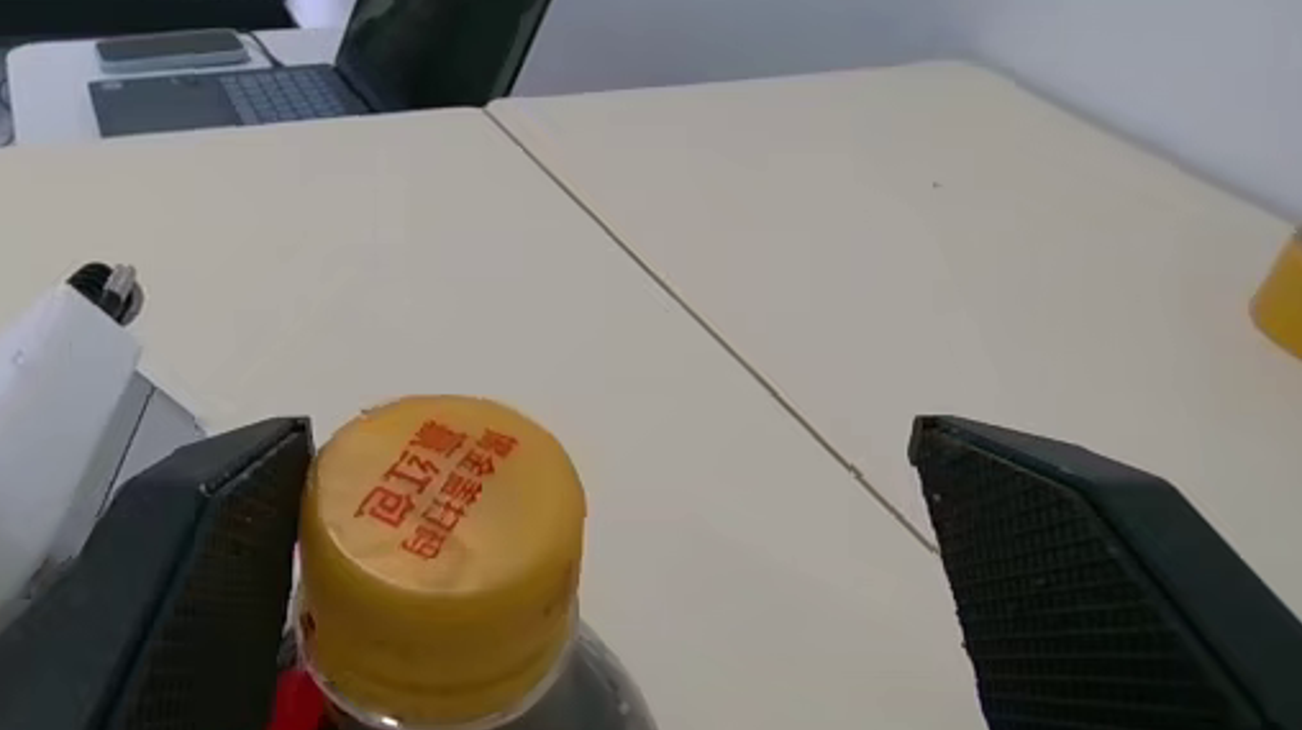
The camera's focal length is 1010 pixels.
Estimate the distance between the camera and the yellow cap at x=447, y=505.

It's about 9.3 cm away.

I'm wondering whether the yellow cap at x=447, y=505 is less wide than 6 cm.

yes

